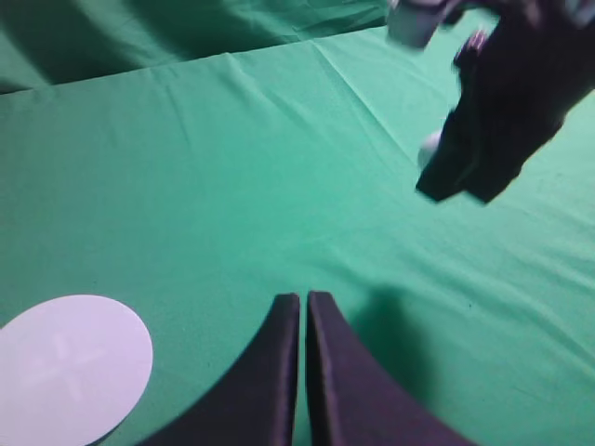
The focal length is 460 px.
the spot at (352, 234) vs the flat white round plate @ (68, 369) nearer = The flat white round plate @ (68, 369)
the spot at (48, 81) vs the spot at (69, 246) nearer = The spot at (69, 246)
the spot at (155, 183) vs the spot at (526, 374) nearer = The spot at (526, 374)
estimated depth of the spot at (202, 224) = 44.4 centimetres
camera depth of the spot at (7, 243) = 42.5 centimetres
the flat white round plate @ (68, 369) ↔ the spot at (526, 374) distance = 33.7 centimetres
estimated 3D distance, the spot at (48, 81) to the spot at (202, 224) = 35.5 centimetres
